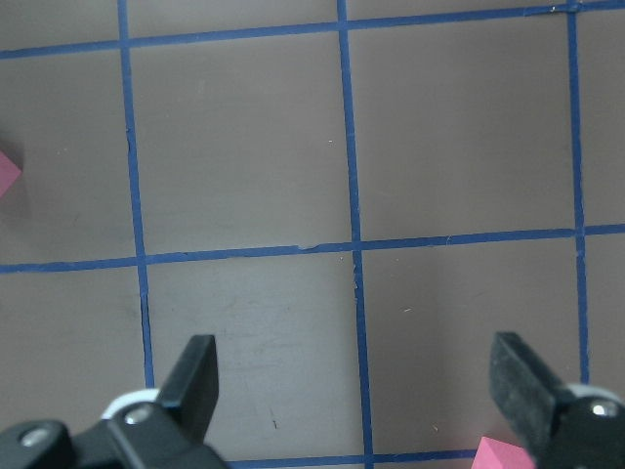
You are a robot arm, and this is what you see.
How far apart are pixel (464, 309) and pixel (176, 253) in real space, point to point? I need it in cm. Tell me briefly.
Answer: I'd say 31.9 cm.
How far apart are pixel (303, 67) and pixel (303, 298) in real space, point to point? I need it in cm. Tell me briefly.
Answer: I'd say 24.8 cm.
How far apart are pixel (6, 100) and pixel (419, 174) in real space, point to point? I need it in cm. Tell me briefly.
Answer: I'd say 45.8 cm.
depth of pixel (419, 174)
I need it in cm. Tell me briefly.
Answer: Close to 48.9 cm.
depth of pixel (154, 244)
I need it in cm. Tell me briefly.
Answer: 50.1 cm or so.
How much distance separates the camera from pixel (176, 253)? I need it in cm. Tell me briefly.
Answer: Looks like 50.1 cm.
Looking at this photo, what's the depth of pixel (464, 309)? I need it in cm. Tell me briefly.
Answer: Estimated at 49.4 cm.
